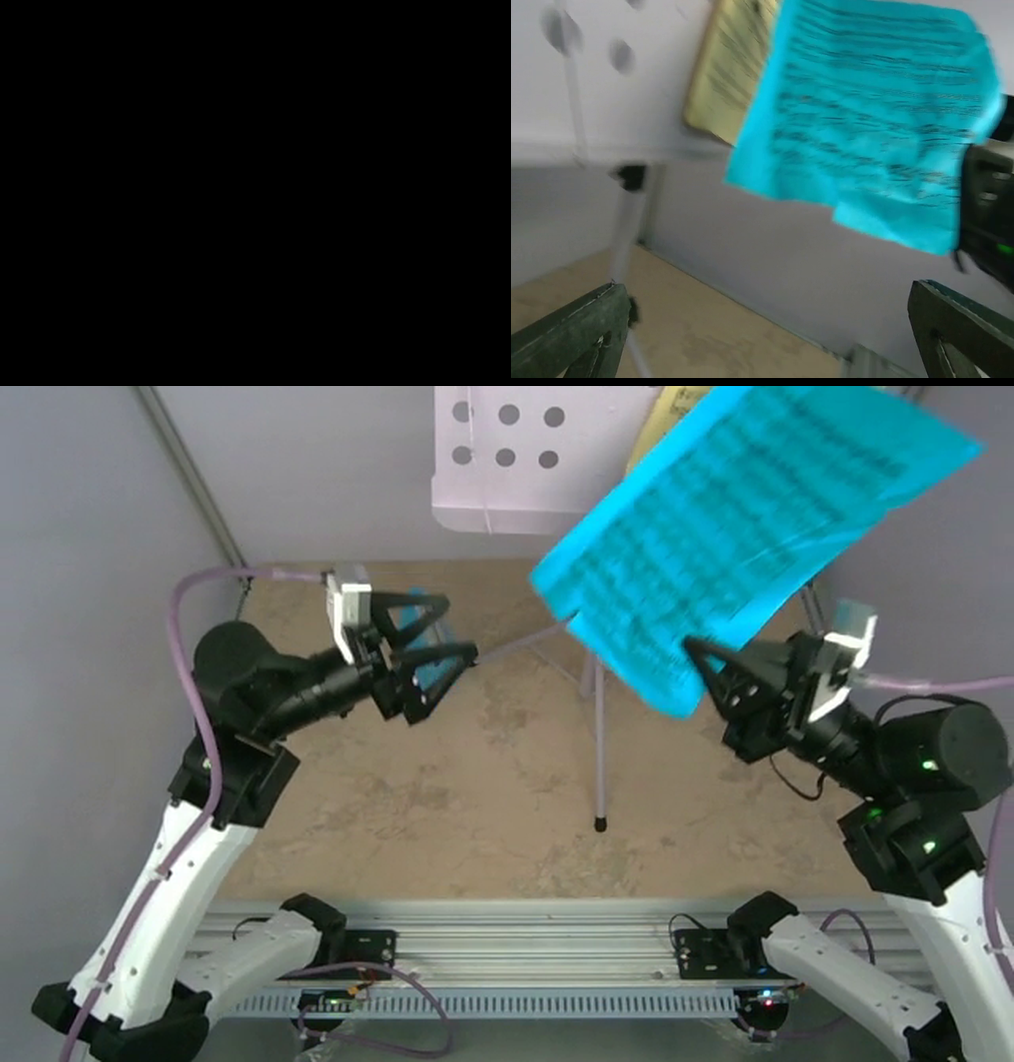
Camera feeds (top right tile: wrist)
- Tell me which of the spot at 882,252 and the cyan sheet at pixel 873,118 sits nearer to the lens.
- The cyan sheet at pixel 873,118.
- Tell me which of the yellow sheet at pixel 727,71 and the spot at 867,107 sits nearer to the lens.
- The spot at 867,107.
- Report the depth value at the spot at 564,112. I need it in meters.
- ~0.179 m.
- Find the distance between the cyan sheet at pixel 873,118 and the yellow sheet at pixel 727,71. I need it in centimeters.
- ~16.5 cm.
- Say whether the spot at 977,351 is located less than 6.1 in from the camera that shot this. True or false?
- True.
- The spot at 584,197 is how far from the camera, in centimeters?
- ~73.6 cm.
